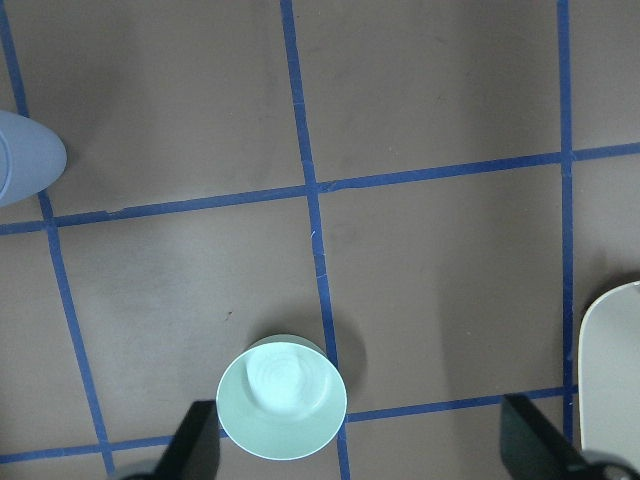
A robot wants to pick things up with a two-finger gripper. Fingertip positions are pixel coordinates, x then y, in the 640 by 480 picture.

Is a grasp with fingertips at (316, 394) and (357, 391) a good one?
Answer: Yes

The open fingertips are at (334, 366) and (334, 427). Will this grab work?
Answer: No

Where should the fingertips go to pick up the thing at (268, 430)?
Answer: [[319, 389], [355, 393]]

